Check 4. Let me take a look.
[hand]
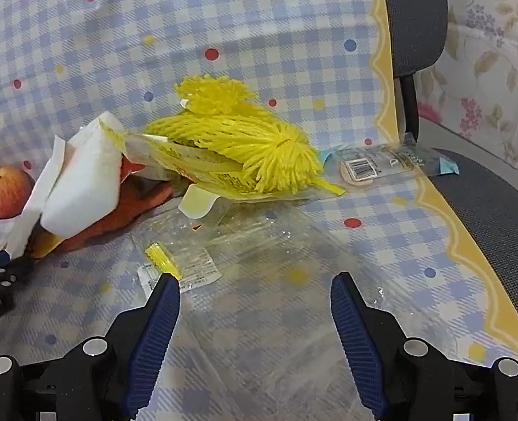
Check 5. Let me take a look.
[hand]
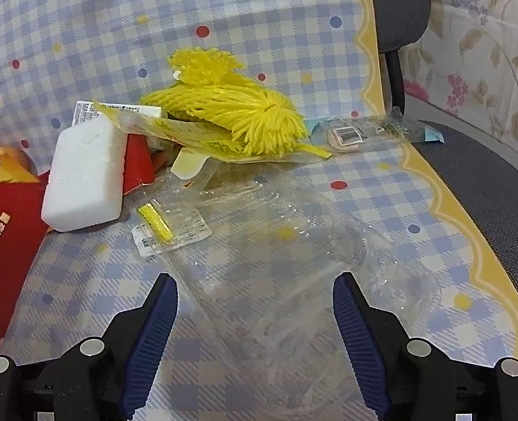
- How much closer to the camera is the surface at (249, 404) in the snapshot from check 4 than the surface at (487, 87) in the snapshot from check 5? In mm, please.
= 237
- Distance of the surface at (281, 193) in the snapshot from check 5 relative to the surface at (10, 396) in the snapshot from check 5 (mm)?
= 267
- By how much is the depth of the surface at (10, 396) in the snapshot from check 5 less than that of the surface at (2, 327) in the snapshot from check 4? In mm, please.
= 163
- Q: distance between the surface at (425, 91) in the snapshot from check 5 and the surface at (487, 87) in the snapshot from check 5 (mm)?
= 140
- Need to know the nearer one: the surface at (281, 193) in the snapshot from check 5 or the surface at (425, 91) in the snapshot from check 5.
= surface at (281, 193) in the snapshot from check 5
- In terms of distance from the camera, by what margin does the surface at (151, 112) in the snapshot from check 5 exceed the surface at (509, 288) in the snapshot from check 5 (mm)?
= 127
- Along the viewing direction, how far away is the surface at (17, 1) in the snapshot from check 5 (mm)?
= 279
